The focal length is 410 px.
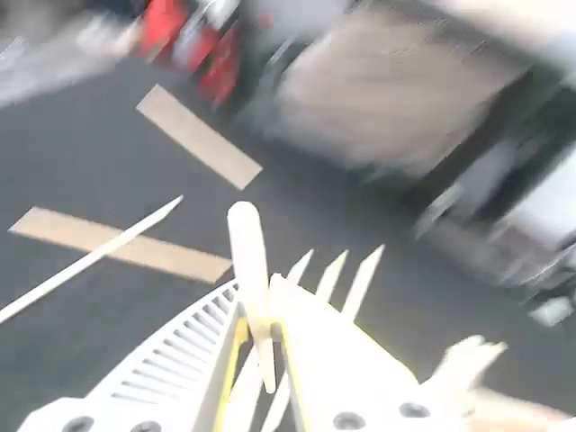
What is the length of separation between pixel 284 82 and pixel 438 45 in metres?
0.241

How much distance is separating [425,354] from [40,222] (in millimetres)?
381

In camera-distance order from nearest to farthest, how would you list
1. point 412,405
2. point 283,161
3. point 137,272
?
point 412,405 < point 137,272 < point 283,161

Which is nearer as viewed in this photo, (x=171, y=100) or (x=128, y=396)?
(x=128, y=396)

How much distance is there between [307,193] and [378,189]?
0.332ft

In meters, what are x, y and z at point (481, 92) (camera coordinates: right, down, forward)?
(0.241, -0.140, 0.486)

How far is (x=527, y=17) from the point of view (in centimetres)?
41.6

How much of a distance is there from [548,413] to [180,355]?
450 millimetres

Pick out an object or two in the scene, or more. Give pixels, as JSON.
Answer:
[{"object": "held chopstick", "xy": [247, 252]}]

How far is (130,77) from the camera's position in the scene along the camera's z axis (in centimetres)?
51.8

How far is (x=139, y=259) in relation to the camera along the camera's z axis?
377 millimetres

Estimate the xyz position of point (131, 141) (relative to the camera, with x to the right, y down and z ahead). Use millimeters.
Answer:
(-164, -77, 460)

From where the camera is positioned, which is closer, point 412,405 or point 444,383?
point 412,405

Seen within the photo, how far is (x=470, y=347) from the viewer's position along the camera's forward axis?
0.416m

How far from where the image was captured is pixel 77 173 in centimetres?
41.5

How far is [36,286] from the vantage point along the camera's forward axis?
33.7 cm

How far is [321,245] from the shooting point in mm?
443

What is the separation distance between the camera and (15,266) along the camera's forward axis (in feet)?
1.126
